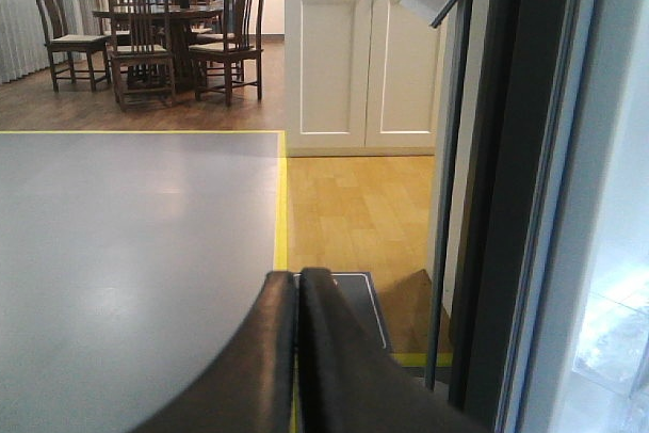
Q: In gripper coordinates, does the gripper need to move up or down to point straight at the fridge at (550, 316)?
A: down
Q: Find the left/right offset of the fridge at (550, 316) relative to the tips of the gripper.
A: right by 23.3 cm
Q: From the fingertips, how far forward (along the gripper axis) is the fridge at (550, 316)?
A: about 28.4 cm
